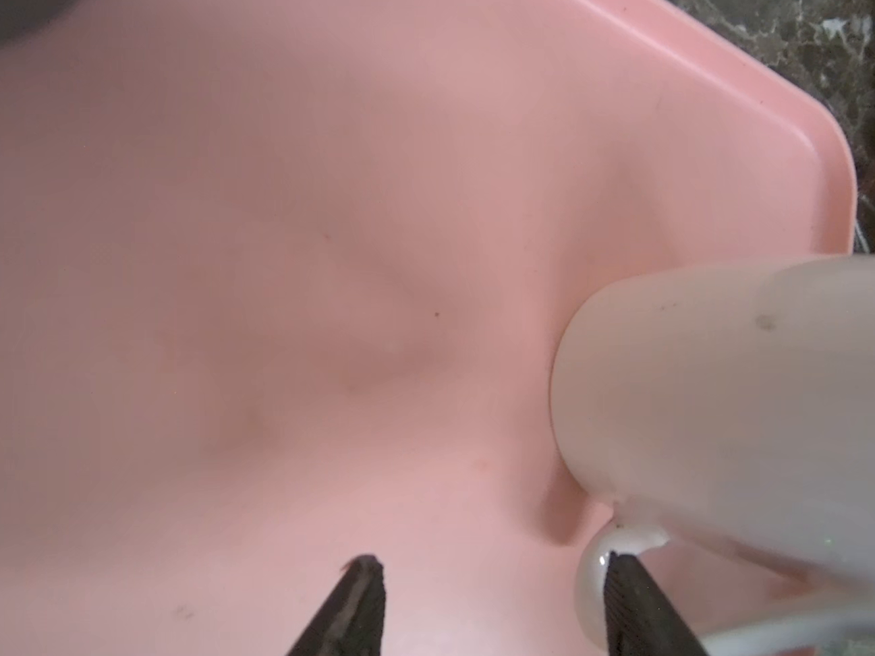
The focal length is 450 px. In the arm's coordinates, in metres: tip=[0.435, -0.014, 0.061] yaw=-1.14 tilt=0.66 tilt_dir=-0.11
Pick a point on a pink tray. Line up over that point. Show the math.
Pink tray: at (241, 227)
Where the gripper would land: (432, 518)
Error right in the image ≈ -0.054 m
Error up in the image ≈ 0.077 m
Image right, in the arm's axes = (cos(yaw), sin(yaw)) = (cos(-1.14), sin(-1.14)) = (0.418, -0.909)
Image up, in the arm's axes = (-sin(yaw), cos(yaw)) = (0.909, 0.418)
Move = error right × image right + error up × image up = -0.054 × (0.418, -0.909) + 0.077 × (0.909, 0.418) = (0.047, 0.081) m
New position = tip + move = (0.435, -0.014) + (0.047, 0.081) = (0.482, 0.067) m
Length of the move = √(0.047² + 0.081²) = 0.094 m
Lined up before the move (within 0.02 m)? 0.094 ≥ 0.02, so no
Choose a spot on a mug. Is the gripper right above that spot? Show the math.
Mug: at (862, 423)
Where the gripper would land: (432, 518)
Error right in the image ≈ 0.056 m
Error up in the image ≈ 0.033 m
Image right, in the arm's axes = (cos(yaw), sin(yaw)) = (cos(-1.14), sin(-1.14)) = (0.418, -0.909)
Image up, in the arm's axes = (-sin(yaw), cos(yaw)) = (0.909, 0.418)
Move = error right × image right + error up × image up = 0.056 × (0.418, -0.909) + 0.033 × (0.909, 0.418) = (0.053, -0.037) m
New position = tip + move = (0.435, -0.014) + (0.053, -0.037) = (0.488, -0.051) m
Length of the move = √(0.053² + (-0.037)²) = 0.065 m
Lined up (within 0.02 m)? 0.065 ≥ 0.02, so no
